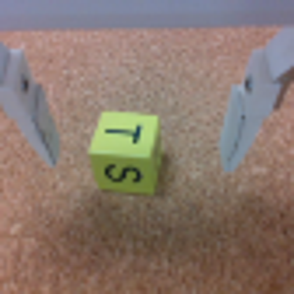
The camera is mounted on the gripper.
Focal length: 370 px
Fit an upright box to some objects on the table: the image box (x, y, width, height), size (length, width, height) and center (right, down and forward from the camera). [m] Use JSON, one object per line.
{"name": "yellow-green letter cube", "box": [88, 112, 73, 84], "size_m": [0.037, 0.035, 0.034], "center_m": [-0.011, 0.005, 0.222]}

